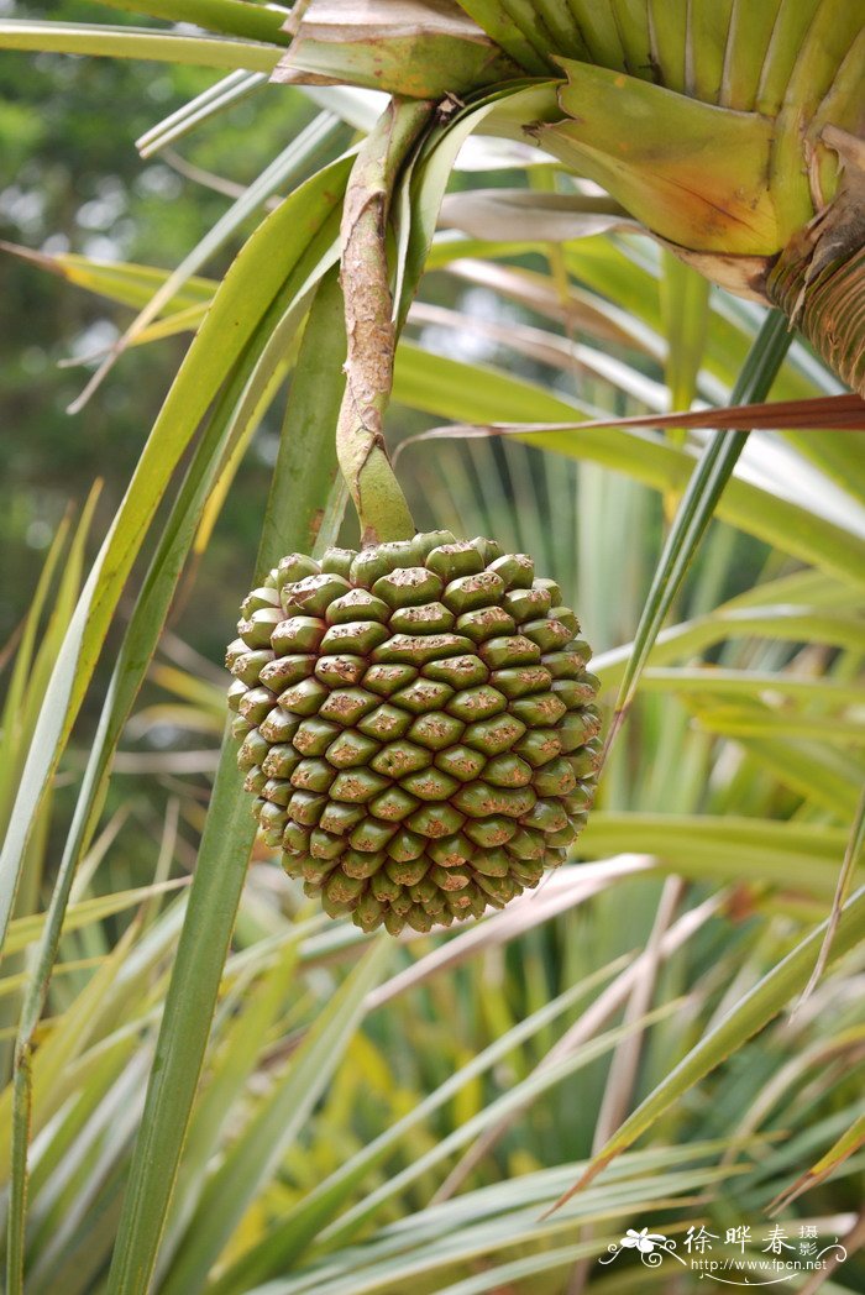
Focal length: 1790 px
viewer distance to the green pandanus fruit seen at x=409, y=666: 69 centimetres
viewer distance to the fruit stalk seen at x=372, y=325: 70 centimetres
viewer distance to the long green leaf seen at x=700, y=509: 83 centimetres
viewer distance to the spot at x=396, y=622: 69 centimetres
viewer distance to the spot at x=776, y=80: 72 centimetres
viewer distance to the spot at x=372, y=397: 70 centimetres
